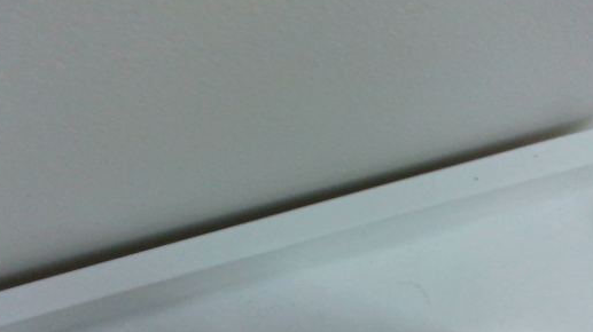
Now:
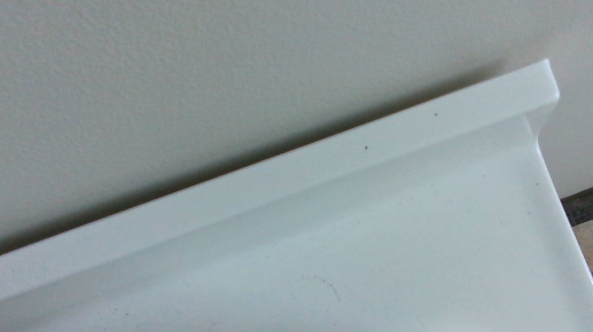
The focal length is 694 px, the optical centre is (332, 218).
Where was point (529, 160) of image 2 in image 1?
out of view
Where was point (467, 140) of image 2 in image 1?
[554, 177]
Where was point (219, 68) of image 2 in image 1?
[389, 107]
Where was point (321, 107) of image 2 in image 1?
[442, 141]
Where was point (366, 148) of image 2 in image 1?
[473, 177]
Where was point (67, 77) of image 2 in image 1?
[289, 108]
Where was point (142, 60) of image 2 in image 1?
[343, 99]
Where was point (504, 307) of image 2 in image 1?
[569, 321]
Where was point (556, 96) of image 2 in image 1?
out of view
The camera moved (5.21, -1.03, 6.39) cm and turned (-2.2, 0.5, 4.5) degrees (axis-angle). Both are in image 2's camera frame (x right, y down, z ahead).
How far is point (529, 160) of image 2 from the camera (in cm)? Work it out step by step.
Match in image 1: out of view, so can't triangulate
Depth by eye ≈ 34.8 cm
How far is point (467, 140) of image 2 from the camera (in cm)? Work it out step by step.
Match in image 1: (554, 177)
Lens distortion: small
Corrected for the turn = (554, 177) rotated by (2.2, -0.5, -4.5) degrees = (543, 133)
Shift in x = 543 - 467 = 76 px
Pixels from centre = 543 - 332 = 211 px
Depth = (focal length × move right - pixels from centre × move ahead) / shift = (694 × 5.21 - 211 × 6.39) / 76 = (3615.74 - 1348.29) / 76 = 2267.45 / 76 = 29.8 cm
